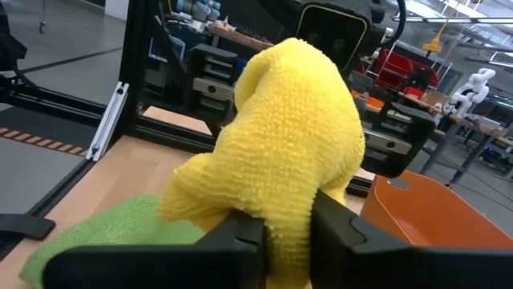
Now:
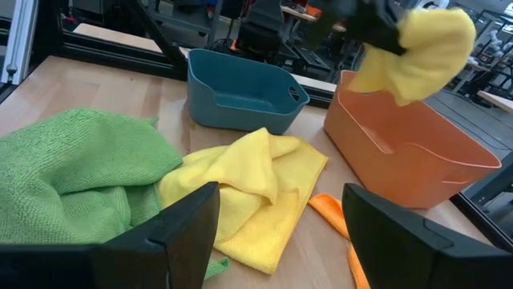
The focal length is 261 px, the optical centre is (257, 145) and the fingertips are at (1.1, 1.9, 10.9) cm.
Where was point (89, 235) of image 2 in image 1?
out of view
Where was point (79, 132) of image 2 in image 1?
[143, 219]
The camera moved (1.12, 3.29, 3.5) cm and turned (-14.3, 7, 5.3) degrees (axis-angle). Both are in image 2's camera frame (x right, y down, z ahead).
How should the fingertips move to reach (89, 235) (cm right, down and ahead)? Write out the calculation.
In image 1: out of view, so can't triangulate
Depth by eye: about 18.3 cm
Right of the camera: about -12.0 cm
Down from the camera: about 6.4 cm
From the fingertips = (right, down, depth) - fingertips = (-12.0, 6.4, 18.3) - (1.1, 1.9, 10.9) = (-13.1, 4.5, 7.4) cm
Would closing now pinch that exact spot? no
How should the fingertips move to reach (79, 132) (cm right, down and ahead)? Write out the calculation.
In image 1: (143, 219)
Lens distortion: small
Without the rotation = (143, 219) rotated by (14.3, -7, -5.3) degrees = (113, 166)
Parallax in x = 113 - 79 = 34 px
Pixels from centre = 113 - 257 = -144 px
Depth = (focal length * move right - pixels from centre * move ahead) / parallax = (261 * 1.12 - (-144) * 3.5) / 34 = (292.32 - (-504)) / 34 = 796.32 / 34 = 23.4 cm
Right of the camera: about -16.2 cm
Down from the camera: about -1.2 cm
From the fingertips = (right, down, depth) - fingertips = (-16.2, -1.2, 23.4) - (1.1, 1.9, 10.9) = (-17.3, -3.1, 12.5) cm
Would closing now pinch that exact spot? no
